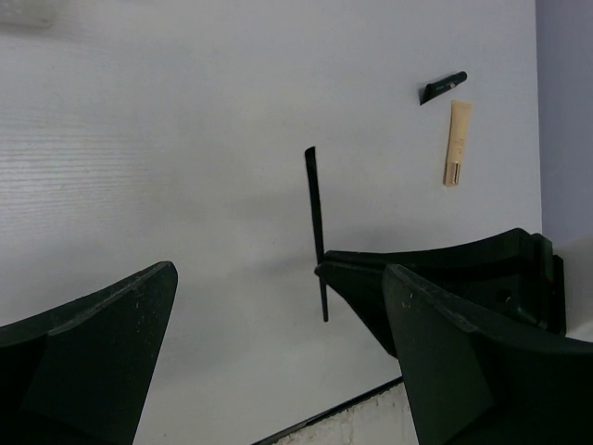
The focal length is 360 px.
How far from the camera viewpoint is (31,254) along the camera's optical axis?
25.3 centimetres

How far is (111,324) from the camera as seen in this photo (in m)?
0.098

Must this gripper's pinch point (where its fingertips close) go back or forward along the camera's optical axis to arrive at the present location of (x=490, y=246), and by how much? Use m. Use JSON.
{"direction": "forward", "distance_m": 0.045}

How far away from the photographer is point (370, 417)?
0.438 meters

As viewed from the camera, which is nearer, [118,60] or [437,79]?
[118,60]

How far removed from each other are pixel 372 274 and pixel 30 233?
0.778 ft

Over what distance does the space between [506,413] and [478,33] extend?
63.7cm

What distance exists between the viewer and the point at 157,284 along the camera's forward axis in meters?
0.130

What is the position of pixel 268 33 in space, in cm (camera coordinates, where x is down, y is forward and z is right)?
(-19.0, 35.3, -2.4)

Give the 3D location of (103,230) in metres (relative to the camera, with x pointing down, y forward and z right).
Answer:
(0.002, 0.278, -0.146)

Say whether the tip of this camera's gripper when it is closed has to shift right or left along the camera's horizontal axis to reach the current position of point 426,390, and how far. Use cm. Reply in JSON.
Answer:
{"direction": "right", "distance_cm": 4.3}

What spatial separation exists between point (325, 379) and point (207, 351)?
0.482 feet

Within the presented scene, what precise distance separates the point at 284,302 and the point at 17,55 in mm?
293

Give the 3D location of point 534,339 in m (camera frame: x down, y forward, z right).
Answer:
(0.022, 0.069, 0.047)

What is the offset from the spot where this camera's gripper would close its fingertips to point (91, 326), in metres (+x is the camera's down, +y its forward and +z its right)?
(0.007, -0.062, -0.044)

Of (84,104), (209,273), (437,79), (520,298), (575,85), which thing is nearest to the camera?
(520,298)

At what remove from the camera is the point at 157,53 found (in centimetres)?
29.7

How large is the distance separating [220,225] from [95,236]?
0.102 m

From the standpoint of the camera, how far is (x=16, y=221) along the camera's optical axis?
0.248 metres

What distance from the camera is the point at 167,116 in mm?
302

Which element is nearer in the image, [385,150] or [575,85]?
[385,150]

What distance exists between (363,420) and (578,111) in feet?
2.186

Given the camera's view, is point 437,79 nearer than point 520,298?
No

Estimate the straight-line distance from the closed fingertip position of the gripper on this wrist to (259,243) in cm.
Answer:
20.4

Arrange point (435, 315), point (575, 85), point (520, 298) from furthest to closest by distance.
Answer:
point (575, 85), point (520, 298), point (435, 315)

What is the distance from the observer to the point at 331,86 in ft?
1.300

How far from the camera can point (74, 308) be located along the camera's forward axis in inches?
3.68
